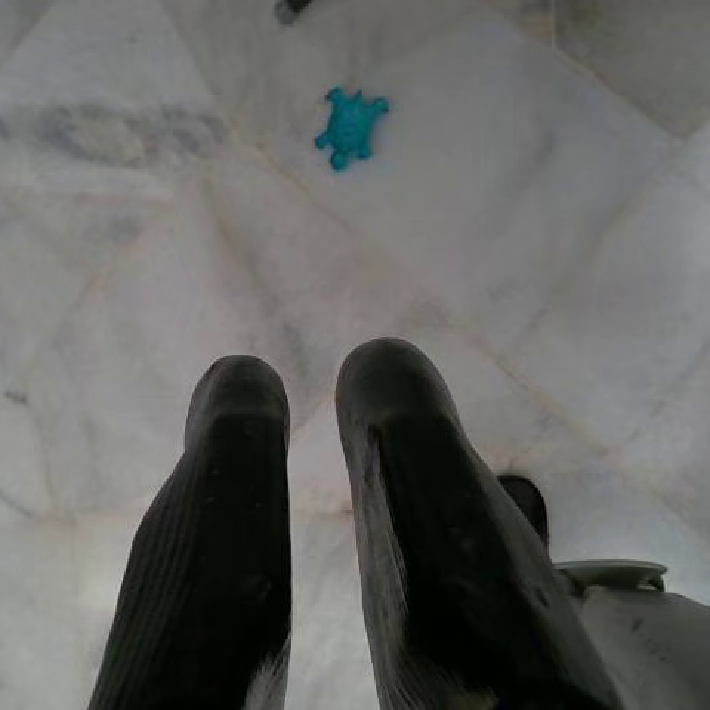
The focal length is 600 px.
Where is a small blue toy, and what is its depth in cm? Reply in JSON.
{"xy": [354, 117], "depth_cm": 67.0}
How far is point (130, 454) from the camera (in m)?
0.735
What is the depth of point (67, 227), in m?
0.770
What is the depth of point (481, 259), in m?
0.648
